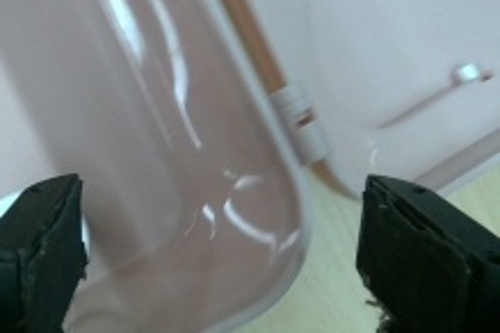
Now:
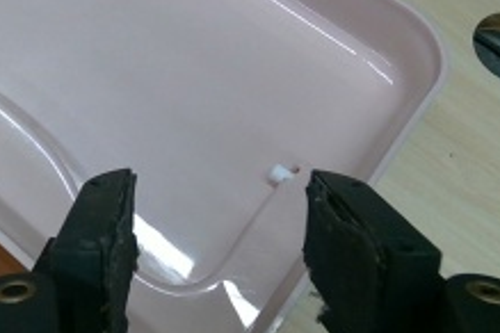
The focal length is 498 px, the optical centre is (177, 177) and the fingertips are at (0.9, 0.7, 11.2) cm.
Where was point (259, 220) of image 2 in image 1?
[437, 102]
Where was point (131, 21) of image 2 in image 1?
out of view
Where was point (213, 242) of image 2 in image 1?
[386, 103]
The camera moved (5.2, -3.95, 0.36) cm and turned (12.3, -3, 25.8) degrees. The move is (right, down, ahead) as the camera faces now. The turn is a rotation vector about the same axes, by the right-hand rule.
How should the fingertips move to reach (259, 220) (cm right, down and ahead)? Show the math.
Match in image 1: (437, 102)
Lens distortion: small
Without the rotation = (437, 102) rotated by (-12.3, 3, -25.8) degrees = (426, 95)
Parallax in x = 426 - 259 = 167 px
Pixels from centre = 426 - 177 = 249 px
Depth = (focal length * move right - pixels from centre * move ahead) / parallax = (498 * 5.2 - 249 * 0.36) / 167 = (2589.6 - 89.64) / 167 = 2499.96 / 167 = 15.0 cm
Right of the camera = (x - centre x) * depth / focal length = (259 - 177) * 15.0 / 498 = 2.5 cm
Down from the camera = (y - centre y) * depth / focal length = (220 - 177) * 15.0 / 498 = 1.3 cm
From the fingertips = (right, down, depth) - fingertips = (2.5, 1.3, 15.0) - (0.9, 0.7, 11.2) = (1.6, 0.6, 3.8) cm
Would closing now pinch that exact spot? no
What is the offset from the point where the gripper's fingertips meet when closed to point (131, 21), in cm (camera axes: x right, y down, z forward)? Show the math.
Match in image 1: out of view, so can't triangulate
Estimated depth ~ 19.7 cm
Right of the camera = (x - centre x) * depth / focal length = (131 - 177) * 19.7 / 498 = -1.8 cm
Down from the camera = (y - centre y) * depth / focal length = (21 - 177) * 19.7 / 498 = -6.2 cm
From the fingertips = (right, down, depth) - fingertips = (-1.8, -6.2, 19.7) - (0.9, 0.7, 11.2) = (-2.7, -6.9, 8.5) cm
Would closing now pinch that exact spot? no
